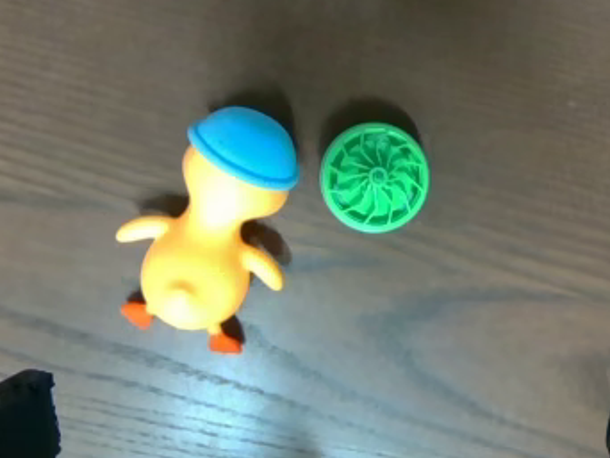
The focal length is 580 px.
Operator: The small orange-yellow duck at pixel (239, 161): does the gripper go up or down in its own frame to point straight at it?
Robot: down
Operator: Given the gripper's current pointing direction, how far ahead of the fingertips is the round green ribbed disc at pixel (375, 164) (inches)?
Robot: about 7.1in
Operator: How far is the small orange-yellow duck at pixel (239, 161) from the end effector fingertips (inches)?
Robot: about 6.5in
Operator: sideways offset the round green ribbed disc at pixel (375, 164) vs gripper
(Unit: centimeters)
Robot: right: 2.4cm
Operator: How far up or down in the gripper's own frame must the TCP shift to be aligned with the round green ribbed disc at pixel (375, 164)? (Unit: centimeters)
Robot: down: 3.3cm
